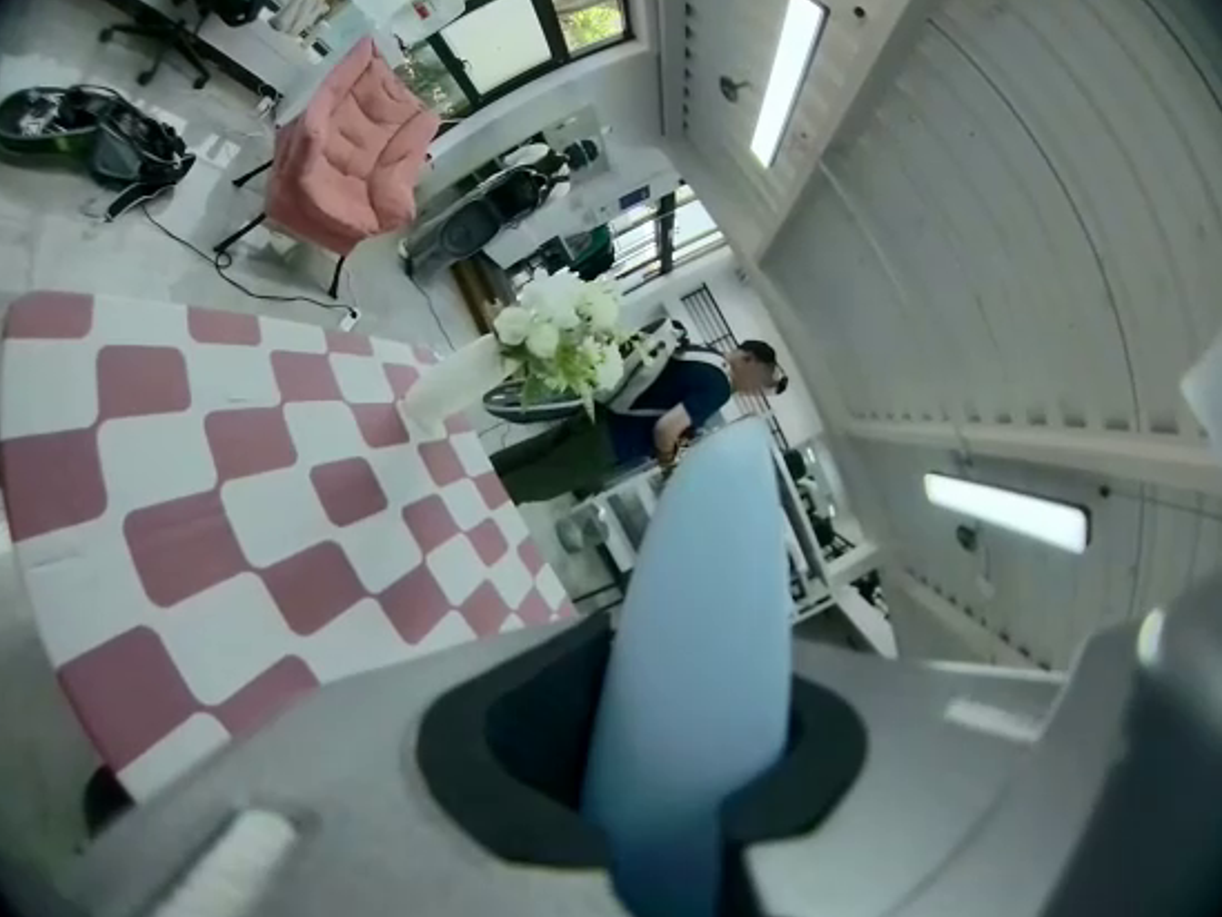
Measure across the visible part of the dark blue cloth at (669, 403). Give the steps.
True size ≈ 53.0 cm
Opposite edges: (612, 441), (719, 370)
Size in pixels = √((719 - 612)² + (441 - 370)²) = 128 px
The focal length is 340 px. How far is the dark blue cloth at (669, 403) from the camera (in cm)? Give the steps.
Depth = focal length × true size / size in pixels = 340 × 53.0 / 128 = 140.8 cm
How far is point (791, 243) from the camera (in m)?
2.558
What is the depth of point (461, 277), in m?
2.743
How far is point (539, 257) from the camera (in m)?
4.043
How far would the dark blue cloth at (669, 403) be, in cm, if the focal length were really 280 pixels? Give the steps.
Depth = focal length × true size / size in pixels = 280 × 53.0 / 128 = 115.9 cm
